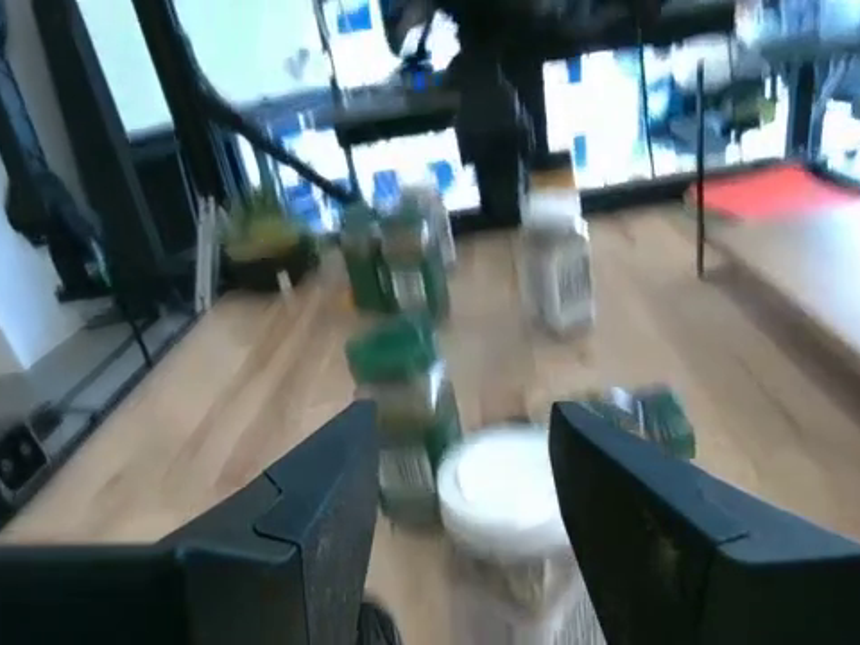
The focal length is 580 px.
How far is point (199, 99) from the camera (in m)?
0.688
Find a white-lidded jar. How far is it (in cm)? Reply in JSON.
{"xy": [520, 601], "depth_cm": 16.5}
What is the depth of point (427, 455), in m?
0.278
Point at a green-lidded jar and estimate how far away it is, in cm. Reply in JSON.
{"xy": [396, 366], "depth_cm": 26.3}
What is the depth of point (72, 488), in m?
0.409
